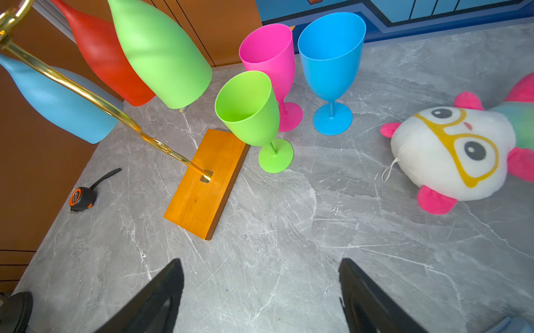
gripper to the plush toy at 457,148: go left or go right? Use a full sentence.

To center on the plush toy at 457,148, the arm must translate right.

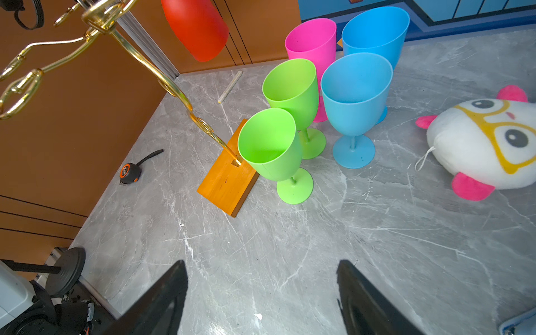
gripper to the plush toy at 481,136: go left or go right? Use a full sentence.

To center on the plush toy at 481,136, the arm must translate right.

